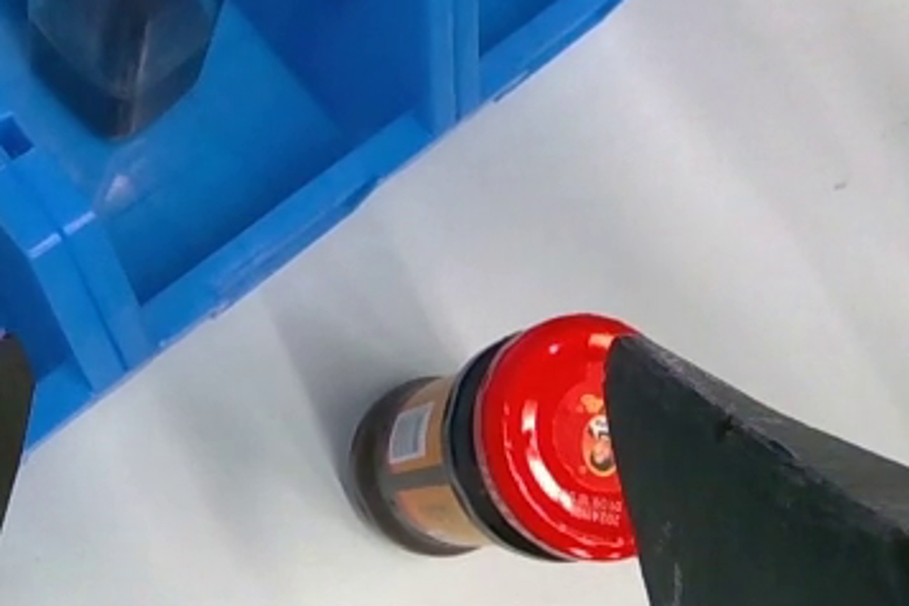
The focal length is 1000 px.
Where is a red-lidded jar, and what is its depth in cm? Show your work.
Location: (495, 454)
Opposite edges: (491, 348), (494, 544)
Apparent size = sqrt((494 - 491)**2 + (544 - 348)**2) = 196 px
True size ~ 5.4 cm
Distance = focal length * true size / apparent size = 1000 * 5.4 / 196 = 27.6 cm
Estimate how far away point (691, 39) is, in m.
0.486
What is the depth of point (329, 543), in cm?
37.1
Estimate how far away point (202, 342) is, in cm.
38.0
